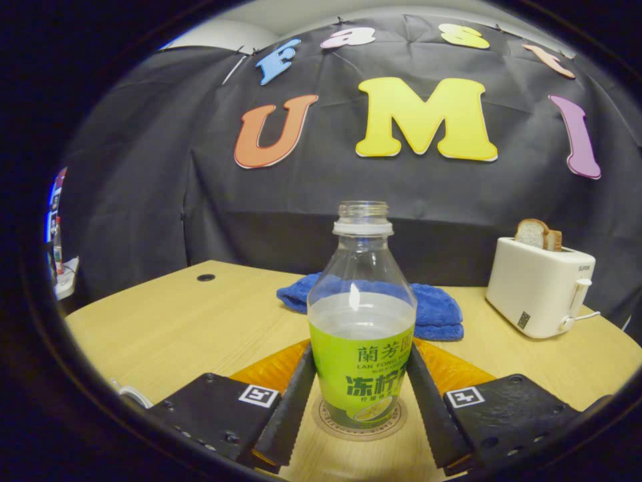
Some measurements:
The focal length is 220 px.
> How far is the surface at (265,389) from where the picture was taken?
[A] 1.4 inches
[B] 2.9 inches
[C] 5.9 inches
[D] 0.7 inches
B
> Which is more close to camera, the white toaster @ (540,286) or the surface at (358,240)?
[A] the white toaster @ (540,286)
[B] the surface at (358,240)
B
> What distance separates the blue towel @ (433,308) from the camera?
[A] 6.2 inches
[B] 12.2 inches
B
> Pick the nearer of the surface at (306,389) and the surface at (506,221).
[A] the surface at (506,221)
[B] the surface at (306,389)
B
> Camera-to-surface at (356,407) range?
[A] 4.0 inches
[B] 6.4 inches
A
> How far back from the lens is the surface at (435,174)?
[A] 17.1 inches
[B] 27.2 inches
A
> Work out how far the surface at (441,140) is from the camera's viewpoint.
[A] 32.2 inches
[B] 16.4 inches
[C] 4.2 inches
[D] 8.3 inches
B
